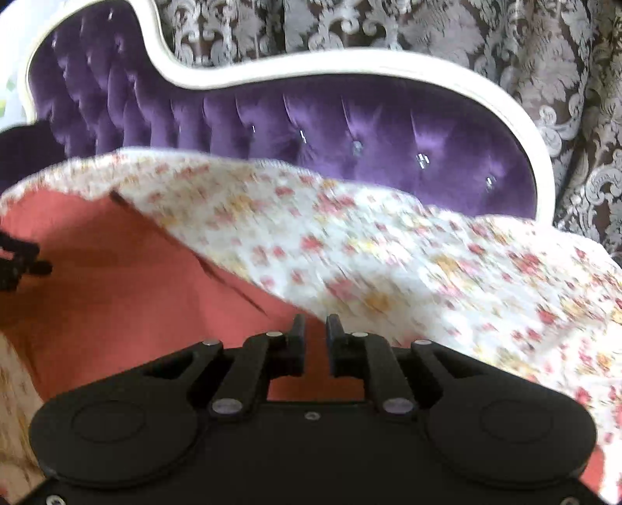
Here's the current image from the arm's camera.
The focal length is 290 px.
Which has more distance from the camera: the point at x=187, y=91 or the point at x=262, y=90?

the point at x=187, y=91

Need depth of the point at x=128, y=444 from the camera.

38 mm

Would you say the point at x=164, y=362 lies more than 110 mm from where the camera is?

no

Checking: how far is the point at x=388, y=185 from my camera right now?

412 mm

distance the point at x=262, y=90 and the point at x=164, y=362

472 mm

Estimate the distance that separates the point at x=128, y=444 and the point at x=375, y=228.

315 mm

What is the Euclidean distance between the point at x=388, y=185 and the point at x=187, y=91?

458 mm

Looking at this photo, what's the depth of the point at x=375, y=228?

327 mm

